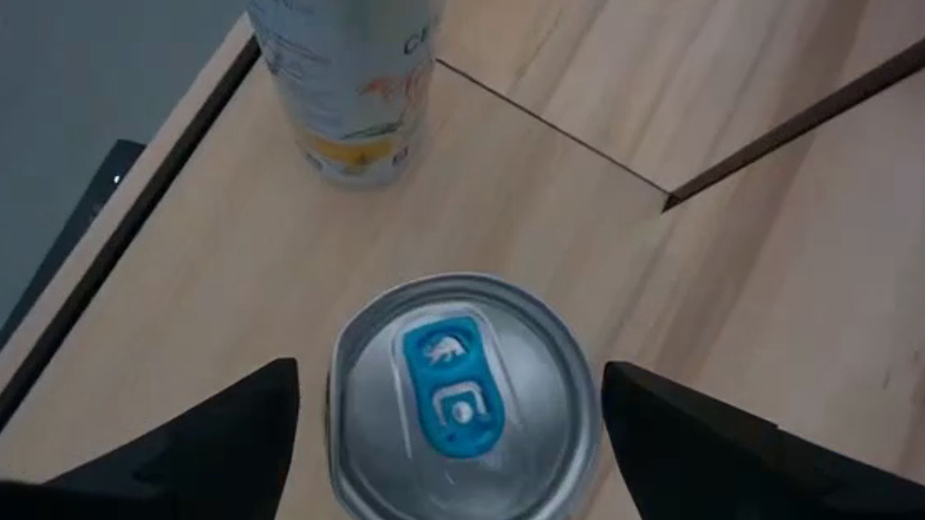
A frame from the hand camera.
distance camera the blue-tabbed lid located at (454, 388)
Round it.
0.10 meters
